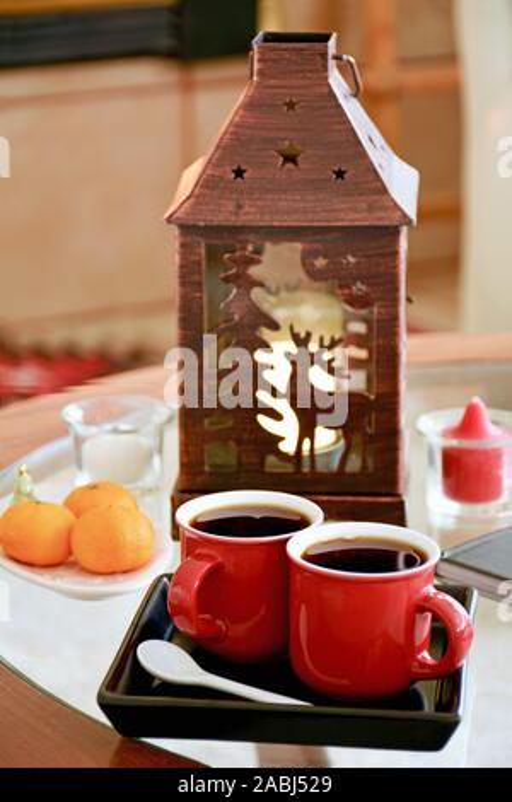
Q1. How wide does the hand have to open to take the red mug at (369, 618), in millimetres?
A1. 86 mm.

